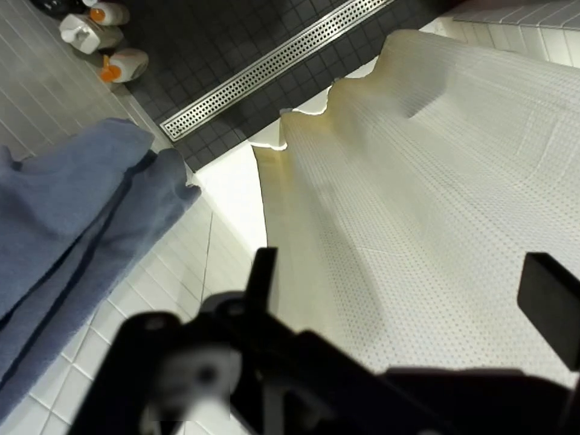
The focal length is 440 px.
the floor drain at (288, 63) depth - 1.409 m
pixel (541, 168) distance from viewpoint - 0.603 m
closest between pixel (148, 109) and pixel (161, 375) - Pixel (161, 375)
